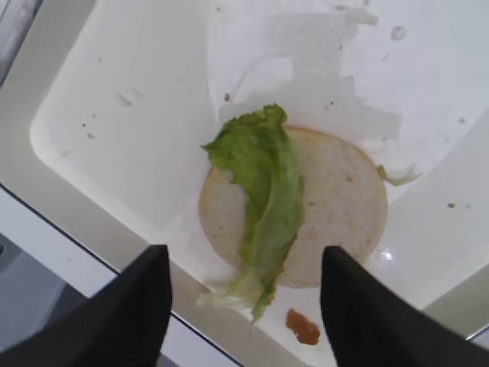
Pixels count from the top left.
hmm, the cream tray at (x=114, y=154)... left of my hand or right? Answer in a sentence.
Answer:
The cream tray at (x=114, y=154) lies to the gripper's left.
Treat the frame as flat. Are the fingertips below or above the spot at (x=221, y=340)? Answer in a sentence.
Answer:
The fingertips appear above the spot at (x=221, y=340) in the frame.
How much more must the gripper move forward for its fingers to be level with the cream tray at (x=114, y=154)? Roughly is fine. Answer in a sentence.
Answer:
Ignoring sideways offset, the cream tray at (x=114, y=154) is ahead of the fingertips along the gripper's axis by 10 cm.
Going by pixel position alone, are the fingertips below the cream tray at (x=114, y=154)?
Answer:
Yes.
